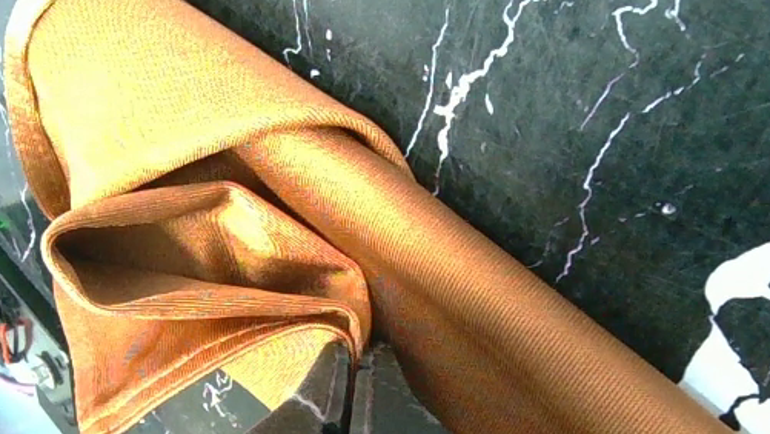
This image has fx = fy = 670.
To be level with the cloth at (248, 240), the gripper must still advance 0.01 m.
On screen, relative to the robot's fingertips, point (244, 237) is higher.
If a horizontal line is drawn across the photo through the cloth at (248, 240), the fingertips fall below it.
